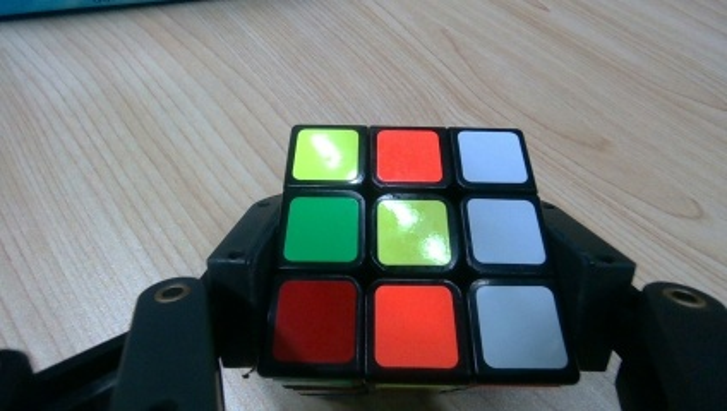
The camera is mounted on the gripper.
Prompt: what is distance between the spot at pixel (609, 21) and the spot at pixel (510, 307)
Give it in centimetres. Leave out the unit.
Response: 21.0

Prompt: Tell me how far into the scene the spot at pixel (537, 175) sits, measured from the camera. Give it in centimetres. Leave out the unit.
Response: 14.9

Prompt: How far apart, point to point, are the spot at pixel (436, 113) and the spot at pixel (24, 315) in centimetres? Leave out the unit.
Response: 16.8

